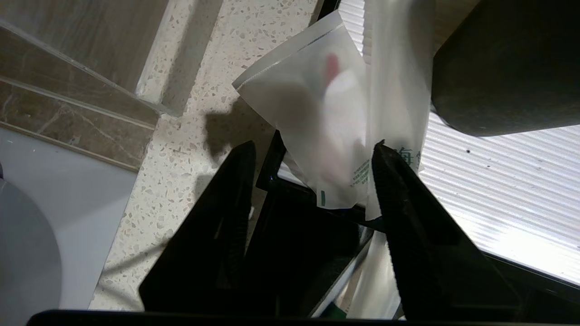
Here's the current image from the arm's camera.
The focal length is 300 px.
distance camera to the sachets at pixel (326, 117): 153 mm
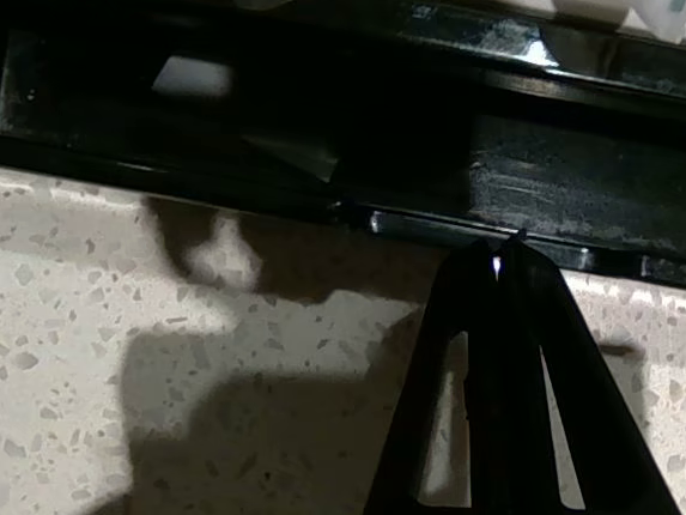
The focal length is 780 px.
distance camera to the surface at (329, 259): 175 mm
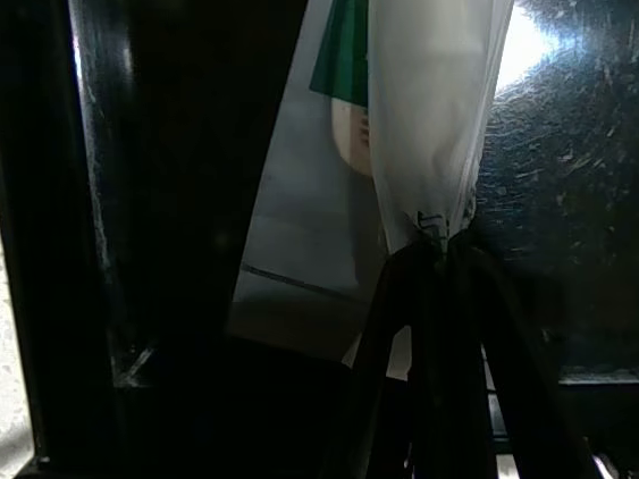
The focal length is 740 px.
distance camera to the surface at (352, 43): 170 mm
